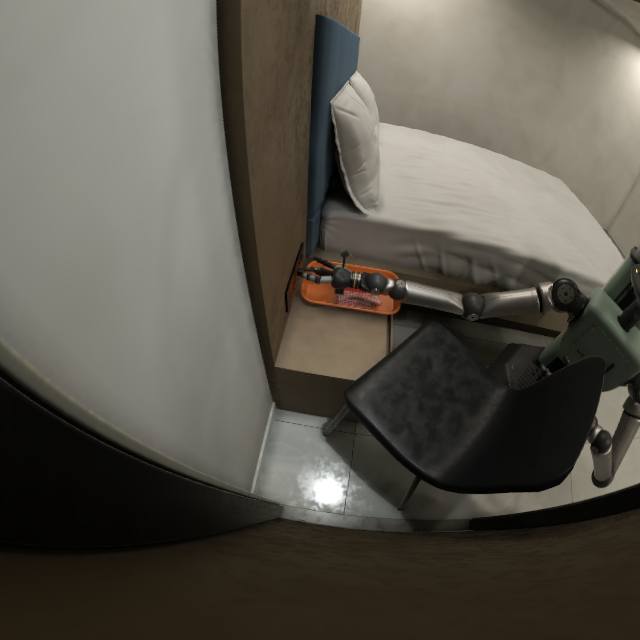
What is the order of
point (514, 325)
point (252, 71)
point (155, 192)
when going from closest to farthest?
point (155, 192) → point (252, 71) → point (514, 325)

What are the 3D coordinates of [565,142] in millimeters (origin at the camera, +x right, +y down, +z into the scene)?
(2706, -1957, 2048)

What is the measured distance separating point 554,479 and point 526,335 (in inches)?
58.69

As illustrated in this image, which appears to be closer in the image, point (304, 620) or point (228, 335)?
point (304, 620)

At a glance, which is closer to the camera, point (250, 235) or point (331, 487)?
point (250, 235)

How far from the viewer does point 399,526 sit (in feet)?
3.042

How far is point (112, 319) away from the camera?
22.3cm

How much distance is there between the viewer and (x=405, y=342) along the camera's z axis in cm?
91.4

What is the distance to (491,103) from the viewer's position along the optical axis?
80.79 inches

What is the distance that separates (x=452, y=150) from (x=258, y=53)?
6.321ft

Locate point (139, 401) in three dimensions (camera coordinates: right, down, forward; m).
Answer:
(-0.200, 0.090, 0.278)

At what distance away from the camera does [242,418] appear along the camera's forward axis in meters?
0.726

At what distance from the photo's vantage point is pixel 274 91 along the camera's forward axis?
0.406m

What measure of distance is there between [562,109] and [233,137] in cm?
357.9

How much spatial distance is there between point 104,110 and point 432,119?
3.191 m

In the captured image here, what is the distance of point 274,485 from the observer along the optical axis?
40.11 inches

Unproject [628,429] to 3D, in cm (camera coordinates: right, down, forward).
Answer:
(105.0, 37.3, 56.3)

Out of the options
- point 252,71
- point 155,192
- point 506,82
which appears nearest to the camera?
point 155,192

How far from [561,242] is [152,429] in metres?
1.764

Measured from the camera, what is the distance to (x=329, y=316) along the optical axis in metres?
1.020

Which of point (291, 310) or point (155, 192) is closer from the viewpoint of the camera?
point (155, 192)

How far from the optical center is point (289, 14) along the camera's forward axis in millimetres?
336

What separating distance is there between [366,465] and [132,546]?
1132 millimetres
